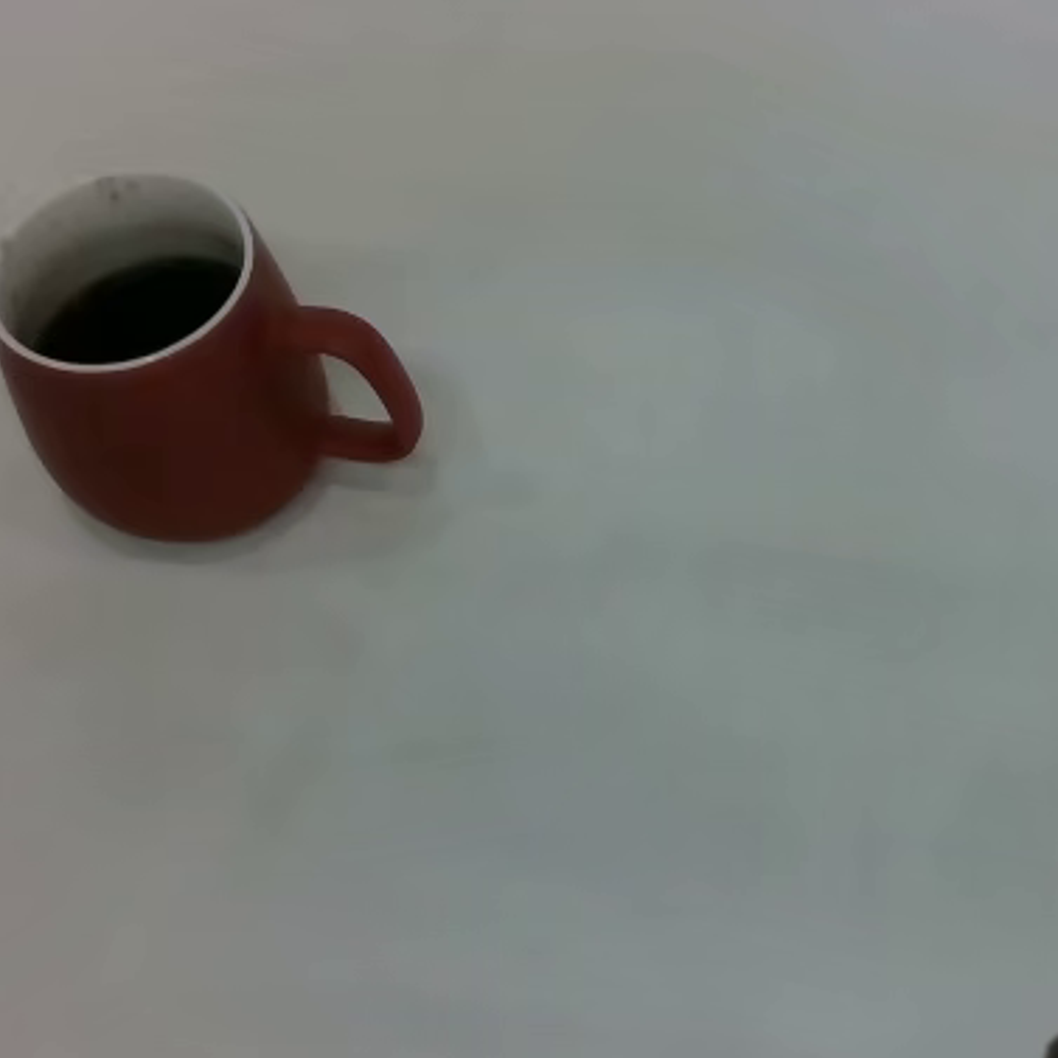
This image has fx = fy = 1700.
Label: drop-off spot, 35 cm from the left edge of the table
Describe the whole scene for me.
A red mug with a white inside stands on a pale greyish surface, toward the upper left of the view. It is partly filled with a dark liquid and its handle points to the right. The rest of the surface is almost entirely bare, with just a tiny dark bit of something at the bottom right corner.
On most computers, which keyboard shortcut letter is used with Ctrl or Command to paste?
The letter V
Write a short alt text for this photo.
A red mug with a white interior holds a dark drink on a pale, plain surface.
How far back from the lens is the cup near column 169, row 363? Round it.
About 51cm from the camera.
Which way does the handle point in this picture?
To the right
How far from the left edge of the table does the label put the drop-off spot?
35 cm
